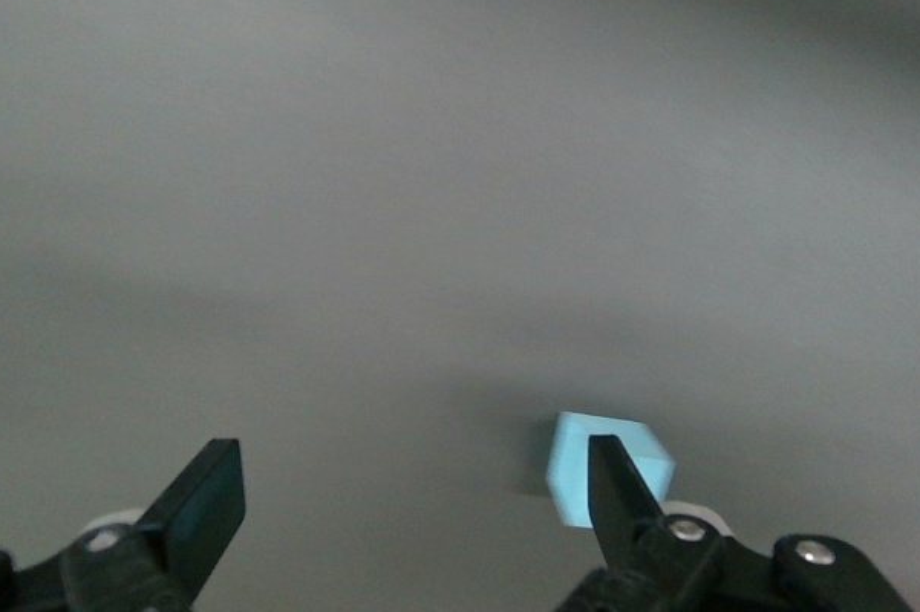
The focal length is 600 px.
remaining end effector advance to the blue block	0.28 metres
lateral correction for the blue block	Right 0.10 metres
